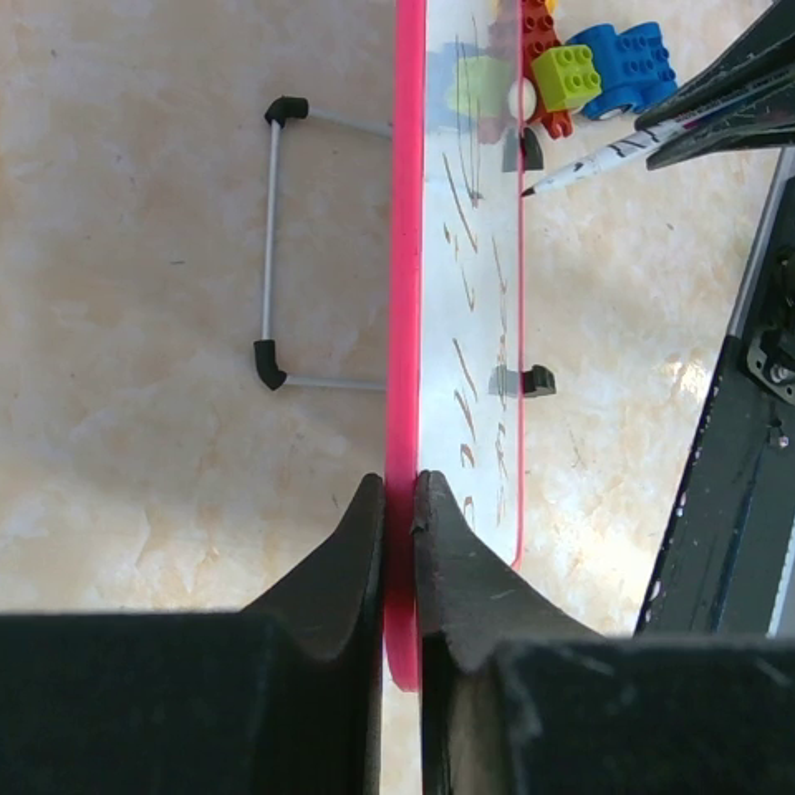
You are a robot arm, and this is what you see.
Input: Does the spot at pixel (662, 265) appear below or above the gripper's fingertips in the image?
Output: In the image, the spot at pixel (662, 265) is above the gripper's fingertips.
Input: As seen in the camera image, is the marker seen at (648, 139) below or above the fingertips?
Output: In the camera image, the marker seen at (648, 139) is above the fingertips.
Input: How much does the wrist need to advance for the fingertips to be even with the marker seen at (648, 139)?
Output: Estimated 195 mm.
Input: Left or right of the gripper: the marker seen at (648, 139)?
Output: For the marker seen at (648, 139), it's right.
